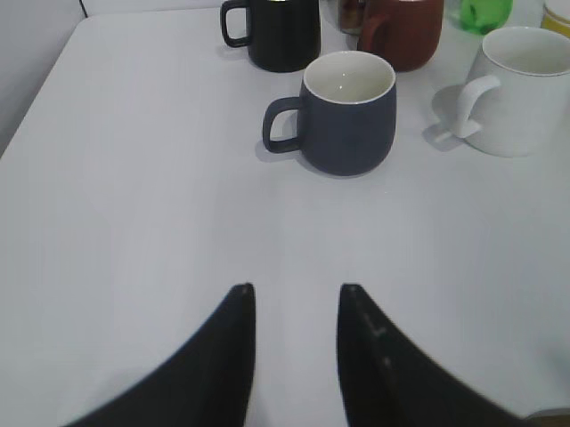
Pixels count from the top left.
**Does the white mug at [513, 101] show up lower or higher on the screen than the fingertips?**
higher

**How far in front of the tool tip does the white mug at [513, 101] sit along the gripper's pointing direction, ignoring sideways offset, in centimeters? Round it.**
approx. 28cm

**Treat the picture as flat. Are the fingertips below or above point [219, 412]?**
above

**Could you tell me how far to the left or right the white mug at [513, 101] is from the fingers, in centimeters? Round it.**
right 19cm

